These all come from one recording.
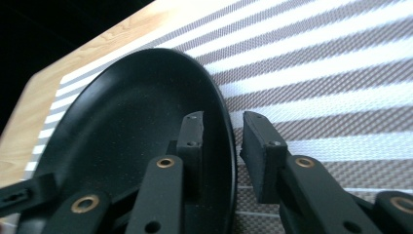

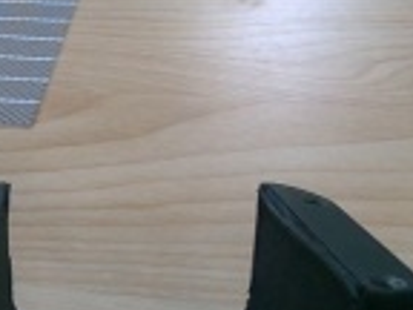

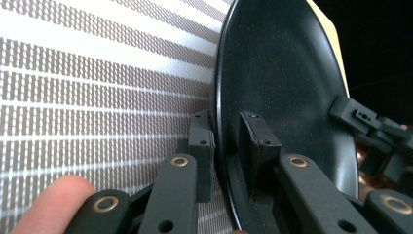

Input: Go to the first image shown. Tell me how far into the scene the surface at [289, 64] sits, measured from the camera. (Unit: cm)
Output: 13.1 cm.
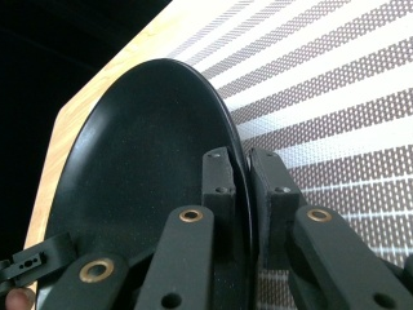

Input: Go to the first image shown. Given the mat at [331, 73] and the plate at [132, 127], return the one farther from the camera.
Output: The plate.
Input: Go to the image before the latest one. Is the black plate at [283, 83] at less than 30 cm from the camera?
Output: Yes.
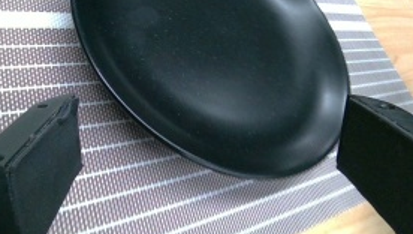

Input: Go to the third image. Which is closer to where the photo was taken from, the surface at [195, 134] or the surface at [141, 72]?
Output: The surface at [195, 134].
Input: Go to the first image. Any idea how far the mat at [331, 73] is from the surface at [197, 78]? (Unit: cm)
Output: 7.6 cm.
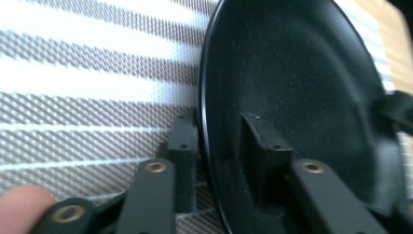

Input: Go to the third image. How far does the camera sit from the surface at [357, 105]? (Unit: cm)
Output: 20.9 cm.
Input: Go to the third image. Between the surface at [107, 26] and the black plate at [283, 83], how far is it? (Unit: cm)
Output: 13.8 cm.
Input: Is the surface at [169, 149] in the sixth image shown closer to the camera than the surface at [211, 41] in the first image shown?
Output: Yes.
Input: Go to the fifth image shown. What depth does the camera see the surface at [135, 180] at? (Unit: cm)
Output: 17.1 cm.
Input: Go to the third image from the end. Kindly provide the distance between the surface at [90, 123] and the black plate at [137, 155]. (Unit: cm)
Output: 5.9 cm.
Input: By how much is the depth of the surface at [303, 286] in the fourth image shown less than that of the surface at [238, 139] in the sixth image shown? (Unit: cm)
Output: 4.5 cm.
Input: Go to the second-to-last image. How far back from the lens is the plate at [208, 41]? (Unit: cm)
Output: 22.7 cm.
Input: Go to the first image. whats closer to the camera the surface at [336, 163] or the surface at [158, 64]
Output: The surface at [336, 163].
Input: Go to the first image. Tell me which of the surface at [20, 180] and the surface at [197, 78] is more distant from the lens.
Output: The surface at [20, 180].
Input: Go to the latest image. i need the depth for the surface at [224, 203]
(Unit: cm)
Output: 8.9 cm.
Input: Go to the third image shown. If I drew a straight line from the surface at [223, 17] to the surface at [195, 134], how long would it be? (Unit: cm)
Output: 13.6 cm.
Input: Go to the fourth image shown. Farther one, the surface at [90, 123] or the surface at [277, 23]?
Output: The surface at [90, 123].
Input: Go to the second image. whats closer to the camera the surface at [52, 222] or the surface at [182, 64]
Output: The surface at [52, 222].
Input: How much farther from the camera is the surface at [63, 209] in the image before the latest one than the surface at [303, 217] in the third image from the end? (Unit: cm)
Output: 8.3 cm.
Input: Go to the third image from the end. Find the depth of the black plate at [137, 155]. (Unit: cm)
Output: 18.3 cm.
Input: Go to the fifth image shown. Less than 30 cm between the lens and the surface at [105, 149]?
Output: Yes.
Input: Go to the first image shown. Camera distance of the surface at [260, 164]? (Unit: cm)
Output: 7.3 cm.
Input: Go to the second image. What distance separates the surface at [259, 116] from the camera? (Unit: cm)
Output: 23.0 cm.
